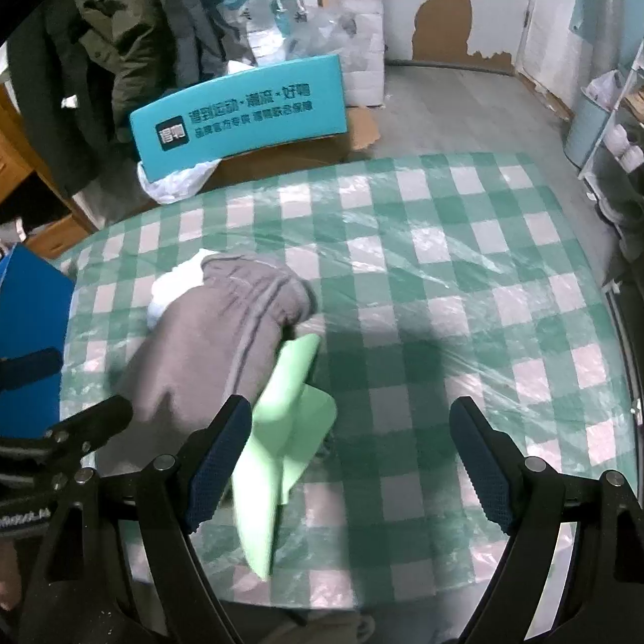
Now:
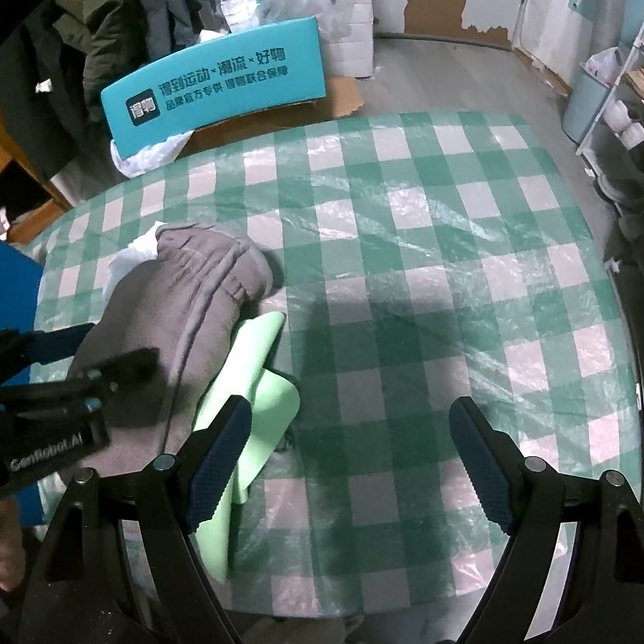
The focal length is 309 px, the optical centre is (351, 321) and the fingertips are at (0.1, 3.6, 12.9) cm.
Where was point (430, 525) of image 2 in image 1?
[451, 519]
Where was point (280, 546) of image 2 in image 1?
[319, 543]
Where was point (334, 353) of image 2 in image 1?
[367, 371]
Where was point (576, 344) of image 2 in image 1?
[575, 360]
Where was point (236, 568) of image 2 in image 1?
[275, 565]
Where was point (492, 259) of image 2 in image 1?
[501, 289]
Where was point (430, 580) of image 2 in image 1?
[452, 569]
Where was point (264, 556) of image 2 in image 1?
[303, 553]
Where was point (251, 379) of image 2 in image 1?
[293, 392]
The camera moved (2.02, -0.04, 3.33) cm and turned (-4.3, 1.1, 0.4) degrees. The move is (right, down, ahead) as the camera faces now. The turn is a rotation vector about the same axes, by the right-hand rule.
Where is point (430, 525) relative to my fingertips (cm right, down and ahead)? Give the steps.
In image 1: (451, 519)
Lens distortion: too large to triangulate
Estimated depth ≈ 16.2 cm
Right of the camera ≈ 5.1 cm
Down from the camera ≈ 13.1 cm
From the fingertips = (right, down, depth) - fingertips = (5.1, 13.1, 16.2) - (0.1, 3.6, 12.9) = (5.0, 9.5, 3.3) cm
Between the fingers? no
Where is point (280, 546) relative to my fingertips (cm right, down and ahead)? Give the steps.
In image 1: (319, 543)
Lens distortion: too large to triangulate
Estimated depth ≈ 15.9 cm
Right of the camera ≈ -4.6 cm
Down from the camera ≈ 14.8 cm
From the fingertips = (right, down, depth) - fingertips = (-4.6, 14.8, 15.9) - (0.1, 3.6, 12.9) = (-4.7, 11.2, 3.0) cm
Between the fingers? no
